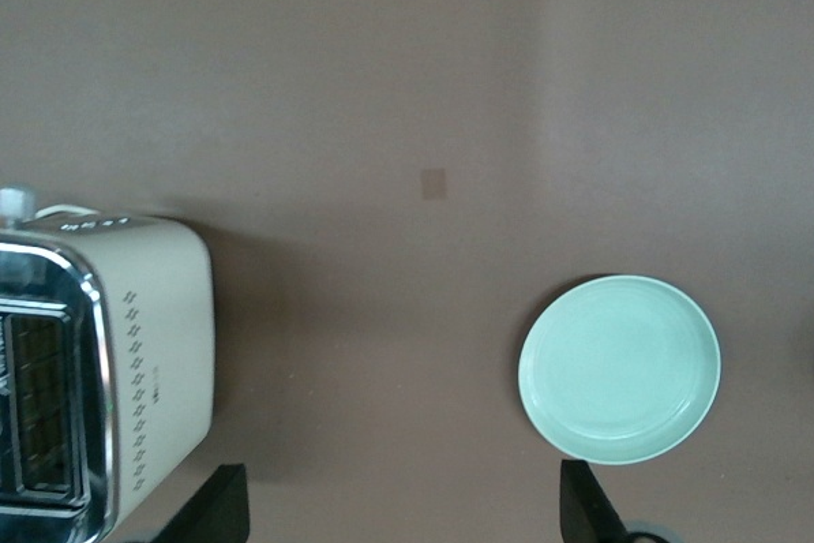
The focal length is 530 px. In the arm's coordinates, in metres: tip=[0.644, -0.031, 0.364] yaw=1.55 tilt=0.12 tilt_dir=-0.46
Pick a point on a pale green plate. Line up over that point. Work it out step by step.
Pale green plate: pixel (622, 369)
Spot straight below the gripper: (449, 263)
Error right in the image ~ 0.175 m
Error up in the image ~ -0.110 m
Image right, in the arm's axes = (cos(yaw), sin(yaw)) = (cos(1.55), sin(1.55)) = (0.021, 1.000)
Image up, in the arm's axes = (-sin(yaw), cos(yaw)) = (-1.000, 0.021)
Move = error right * image right + error up * image up = 0.175 * (0.021, 1.000) + (-0.110) * (-1.000, 0.021) = (0.114, 0.173) m
Goal = tip + move = (0.644, -0.031) + (0.114, 0.173) = (0.758, 0.142) m
Length of the move = sqrt(0.114**2 + 0.173**2) = 0.207 m
Lined up before moving (within 0.02 m)? 0.207 >= 0.02, so no
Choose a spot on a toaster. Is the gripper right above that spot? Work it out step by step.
Toaster: pixel (101, 366)
Spot straight below the gripper: (449, 263)
Error right in the image ~ -0.244 m
Error up in the image ~ -0.040 m
Image right, in the arm's axes = (cos(yaw), sin(yaw)) = (cos(1.55), sin(1.55)) = (0.021, 1.000)
Image up, in the arm's axes = (-sin(yaw), cos(yaw)) = (-1.000, 0.021)
Move = error right * image right + error up * image up = -0.244 * (0.021, 1.000) + (-0.040) * (-1.000, 0.021) = (0.035, -0.245) m
Goal = tip + move = (0.644, -0.031) + (0.035, -0.245) = (0.679, -0.276) m
Length of the move = sqrt(0.035**2 + (-0.245)**2) = 0.247 m
Lined up (within 0.02 m)? 0.247 >= 0.02, so no
